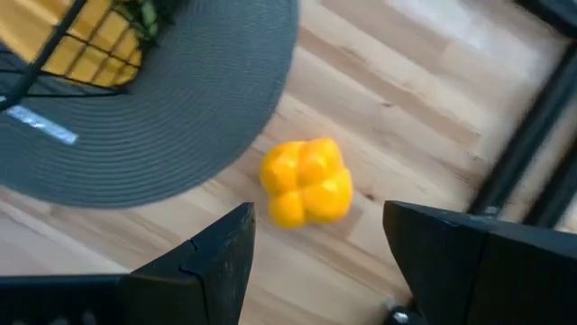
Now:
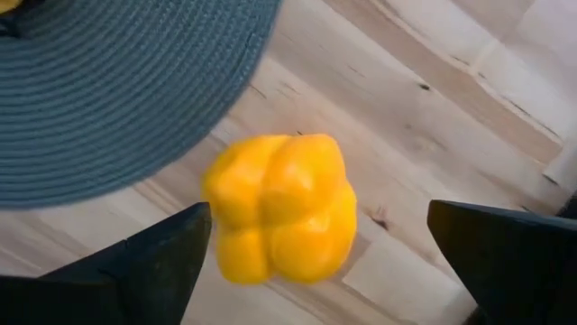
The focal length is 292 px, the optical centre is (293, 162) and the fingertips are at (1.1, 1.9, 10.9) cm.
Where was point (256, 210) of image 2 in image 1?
[296, 179]
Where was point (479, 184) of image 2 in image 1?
[430, 165]
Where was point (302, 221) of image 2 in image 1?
[321, 183]
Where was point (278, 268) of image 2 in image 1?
[310, 212]
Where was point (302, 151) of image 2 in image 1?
[318, 146]
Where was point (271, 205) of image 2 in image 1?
[304, 175]
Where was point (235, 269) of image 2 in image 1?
[286, 216]
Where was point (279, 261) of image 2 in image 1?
[311, 207]
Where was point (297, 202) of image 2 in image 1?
[318, 172]
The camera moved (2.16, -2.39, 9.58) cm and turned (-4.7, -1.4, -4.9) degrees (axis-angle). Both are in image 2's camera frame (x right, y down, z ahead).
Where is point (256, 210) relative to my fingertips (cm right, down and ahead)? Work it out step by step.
In image 1: (296, 179)
Lens distortion: small
Without the rotation = (296, 179) rotated by (4.7, 1.4, 4.9) degrees = (303, 156)
Parallax in y = 156 - 210 = -54 px
Pixels from centre = 156 - 162 = -6 px
Depth = (focal length * move down - pixels from centre * move ahead) / parallax = (292 * (-2.39) - (-6) * 9.58) / (-54) = (-697.88 - (-57.48)) / (-54) = -640.4 / (-54) = 11.9 cm
Right of the camera = (x - centre x) * depth / focal length = (256 - 293) * 11.9 / 292 = -1.5 cm
Down from the camera = (y - centre y) * depth / focal length = (210 - 162) * 11.9 / 292 = 2.0 cm
Offset = (right, down, depth) - fingertips = (-1.5, 2.0, 11.9) - (1.1, 1.9, 10.9) = (-2.6, 0.1, 1.0) cm
Is that point where the fingertips would close? maybe
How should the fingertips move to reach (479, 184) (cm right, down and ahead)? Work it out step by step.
In image 1: (430, 165)
Lens distortion: small
Without the rotation = (430, 165) rotated by (4.7, 1.4, 4.9) degrees = (439, 153)
Parallax in x = 439 - 479 = -40 px
Pixels from centre = 439 - 293 = 146 px
Depth = (focal length * move right - pixels from centre * move ahead) / parallax = (292 * 2.16 - 146 * 9.58) / (-40) = (630.72 - 1398.68) / (-40) = -767.96 / (-40) = 19.2 cm
Right of the camera = (x - centre x) * depth / focal length = (479 - 293) * 19.2 / 292 = 12.2 cm
Down from the camera = (y - centre y) * depth / focal length = (184 - 162) * 19.2 / 292 = 1.4 cm
Offset = (right, down, depth) - fingertips = (12.2, 1.4, 19.2) - (1.1, 1.9, 10.9) = (11.1, -0.5, 8.3) cm
Is that point where the fingertips would close? no
